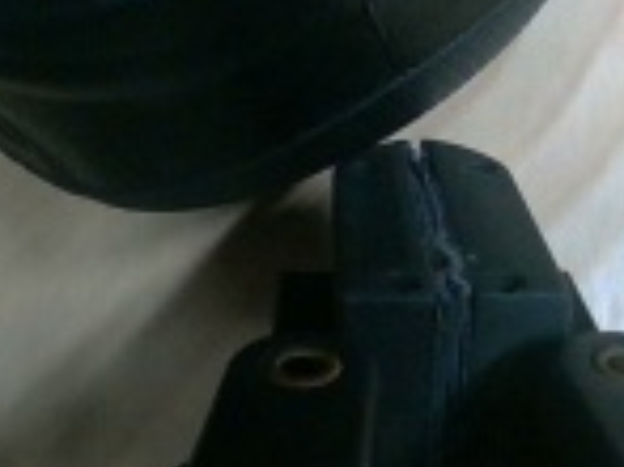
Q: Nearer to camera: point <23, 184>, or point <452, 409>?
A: point <452, 409>
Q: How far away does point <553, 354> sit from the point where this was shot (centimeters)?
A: 7.8
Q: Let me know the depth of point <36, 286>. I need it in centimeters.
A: 13.5
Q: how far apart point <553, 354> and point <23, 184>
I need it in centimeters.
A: 8.8
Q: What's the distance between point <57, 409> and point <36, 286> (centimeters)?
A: 1.8
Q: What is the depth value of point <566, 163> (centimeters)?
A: 12.9
